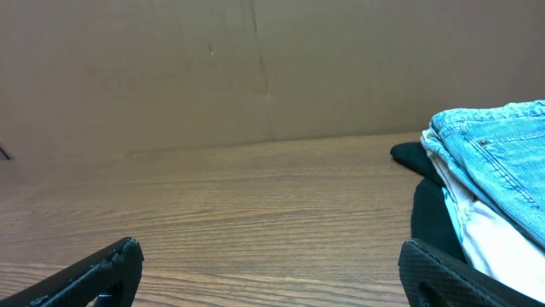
Operator: If you ran np.fliplr on the photo, which side would the denim shorts at pixel (487, 141) appear on, right or left? Format: JSON
Robot: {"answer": "left"}
Operator: If the camera rolled a full turn around its lens axis, which side of the image would the denim shorts at pixel (487, 141) be on, left or right? Format: JSON
Robot: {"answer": "right"}
